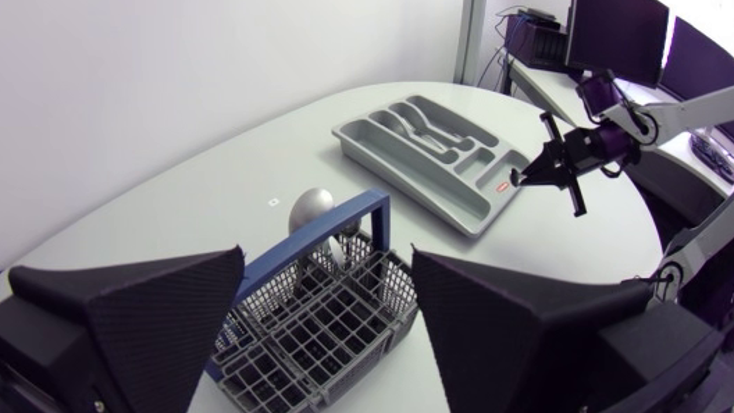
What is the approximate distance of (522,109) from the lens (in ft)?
2.840

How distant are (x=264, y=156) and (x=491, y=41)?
138.8 cm

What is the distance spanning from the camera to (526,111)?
855 mm

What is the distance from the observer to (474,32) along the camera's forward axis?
2.811ft

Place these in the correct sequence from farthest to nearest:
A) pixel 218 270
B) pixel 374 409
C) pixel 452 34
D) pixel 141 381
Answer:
1. pixel 452 34
2. pixel 374 409
3. pixel 218 270
4. pixel 141 381

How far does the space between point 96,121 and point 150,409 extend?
0.660m

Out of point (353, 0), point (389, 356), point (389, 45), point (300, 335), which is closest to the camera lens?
point (300, 335)

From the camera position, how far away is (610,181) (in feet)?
2.068

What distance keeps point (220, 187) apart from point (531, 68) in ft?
4.329

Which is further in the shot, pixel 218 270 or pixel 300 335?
pixel 300 335

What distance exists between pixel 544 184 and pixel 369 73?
73.3 cm

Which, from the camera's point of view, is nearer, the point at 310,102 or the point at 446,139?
the point at 446,139

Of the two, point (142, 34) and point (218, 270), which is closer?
point (218, 270)

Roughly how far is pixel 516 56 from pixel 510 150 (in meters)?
0.899

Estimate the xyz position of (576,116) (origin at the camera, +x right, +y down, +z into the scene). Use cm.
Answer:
(72.7, -28.6, 87.8)

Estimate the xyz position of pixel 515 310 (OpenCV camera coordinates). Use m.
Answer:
(0.026, 0.019, 0.049)

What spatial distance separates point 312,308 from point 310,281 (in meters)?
0.035

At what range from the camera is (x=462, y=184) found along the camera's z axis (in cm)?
55.5

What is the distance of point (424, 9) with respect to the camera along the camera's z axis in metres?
0.987

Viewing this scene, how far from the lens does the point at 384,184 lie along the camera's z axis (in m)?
0.602

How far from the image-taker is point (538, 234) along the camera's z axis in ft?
1.700

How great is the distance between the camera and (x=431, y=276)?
0.095m

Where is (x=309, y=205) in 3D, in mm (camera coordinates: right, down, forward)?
(-51, -1, 278)
